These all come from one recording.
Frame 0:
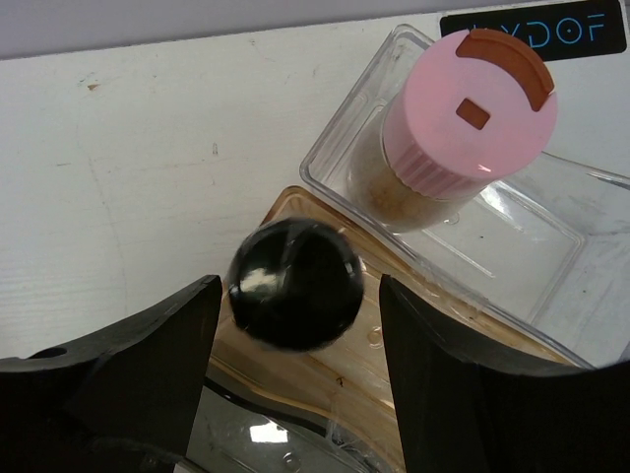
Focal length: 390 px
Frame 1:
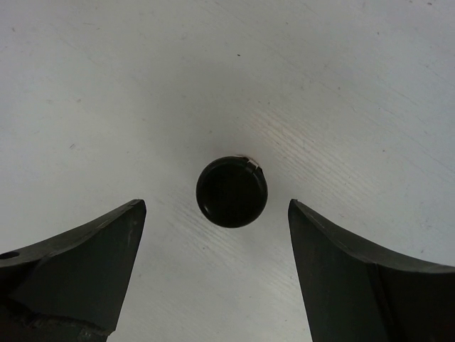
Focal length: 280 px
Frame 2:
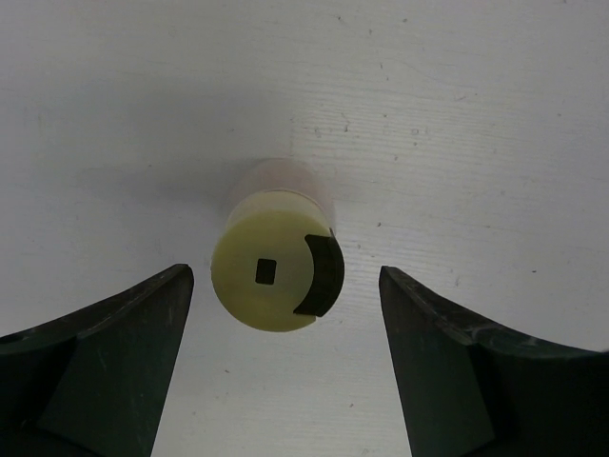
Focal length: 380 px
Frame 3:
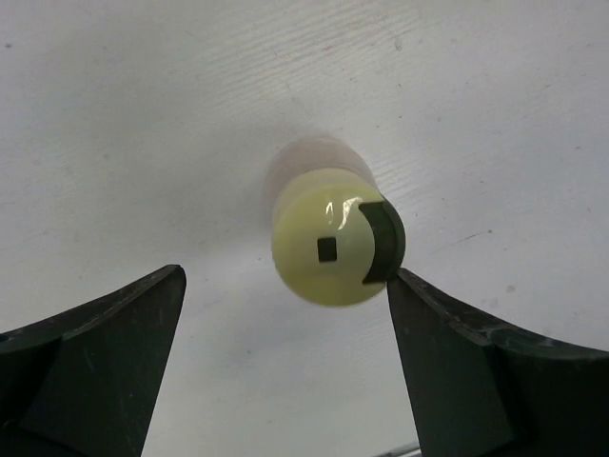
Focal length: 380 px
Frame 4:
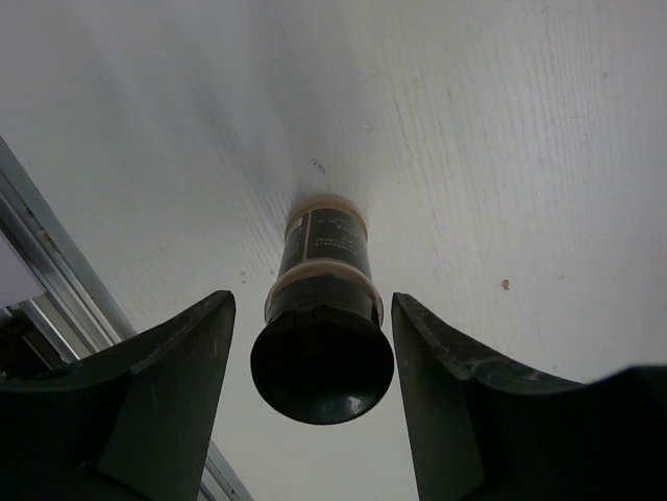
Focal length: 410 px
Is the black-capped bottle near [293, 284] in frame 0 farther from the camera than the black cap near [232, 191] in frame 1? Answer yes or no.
no

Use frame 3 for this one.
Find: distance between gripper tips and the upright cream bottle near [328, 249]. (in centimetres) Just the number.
2.1

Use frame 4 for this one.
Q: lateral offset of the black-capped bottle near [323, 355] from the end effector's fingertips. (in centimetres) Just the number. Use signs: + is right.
0.5

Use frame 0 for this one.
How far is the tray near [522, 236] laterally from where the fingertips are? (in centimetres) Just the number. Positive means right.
12.7

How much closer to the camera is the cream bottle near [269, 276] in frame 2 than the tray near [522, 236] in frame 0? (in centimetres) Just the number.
9.2

